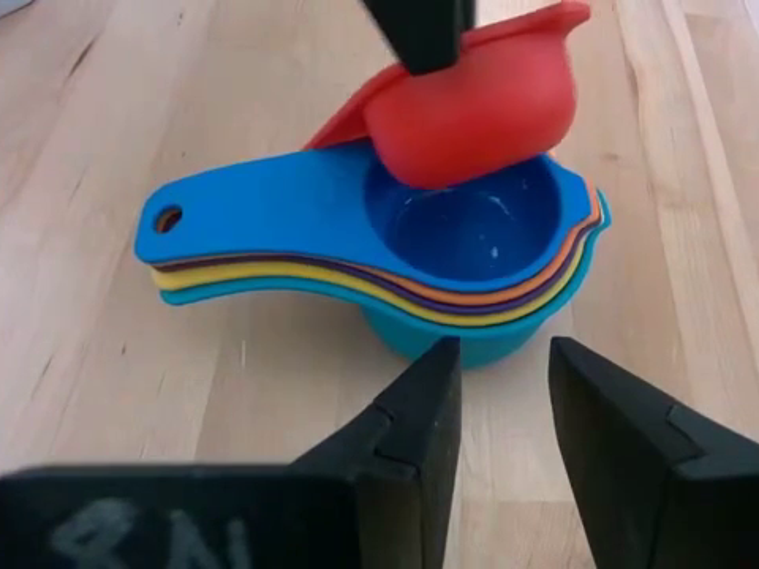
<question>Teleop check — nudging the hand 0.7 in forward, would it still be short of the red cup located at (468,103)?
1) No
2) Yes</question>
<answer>2</answer>
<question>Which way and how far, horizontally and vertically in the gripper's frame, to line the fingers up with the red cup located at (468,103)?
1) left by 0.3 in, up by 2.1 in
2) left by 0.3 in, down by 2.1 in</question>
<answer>1</answer>
